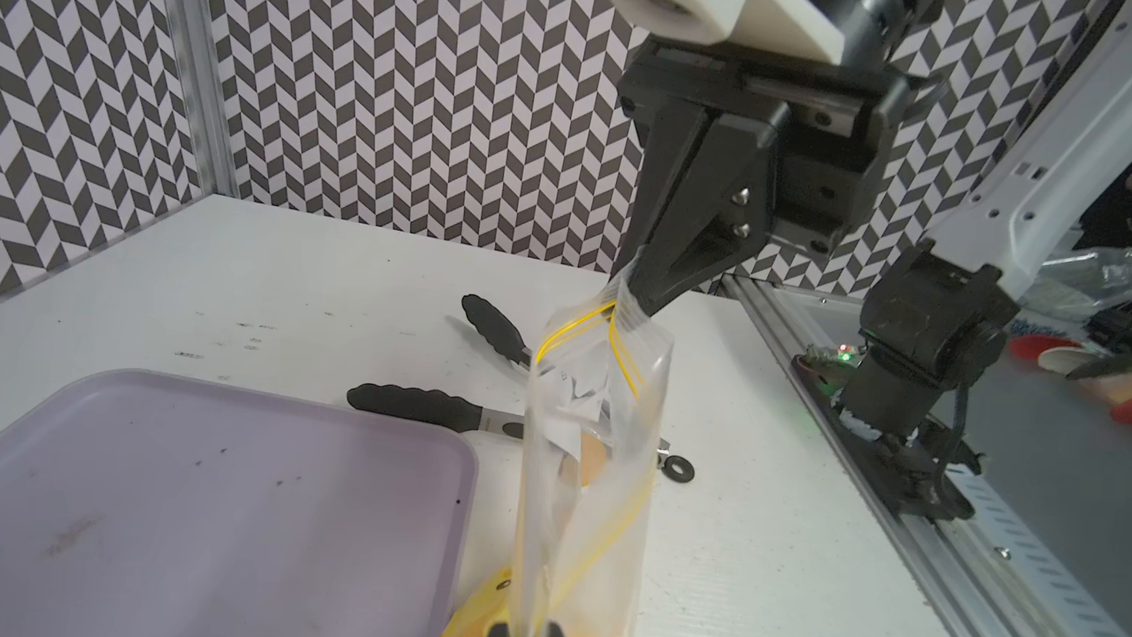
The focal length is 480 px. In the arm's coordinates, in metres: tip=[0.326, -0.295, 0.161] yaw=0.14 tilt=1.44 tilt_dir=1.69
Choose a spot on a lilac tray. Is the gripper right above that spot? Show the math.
Lilac tray: at (169, 580)
Going straight down, the gripper lands at: (499, 630)
Error right in the image ≈ -0.150 m
Error up in the image ≈ 0.091 m
Image right, in the arm's axes = (cos(yaw), sin(yaw)) = (cos(0.14), sin(0.14)) = (0.990, 0.140)
Image up, in the arm's axes = (-sin(yaw), cos(yaw)) = (-0.140, 0.990)
Move = error right · image right + error up · image up = -0.150 · (0.990, 0.140) + 0.091 · (-0.140, 0.990) = (-0.161, 0.069) m
Target = tip + move = (0.326, -0.295) + (-0.161, 0.069) = (0.165, -0.226) m
Length of the move = √((-0.161)² + 0.069²) = 0.175 m
Lined up (within 0.02 m)? 0.175 ≥ 0.02, so no
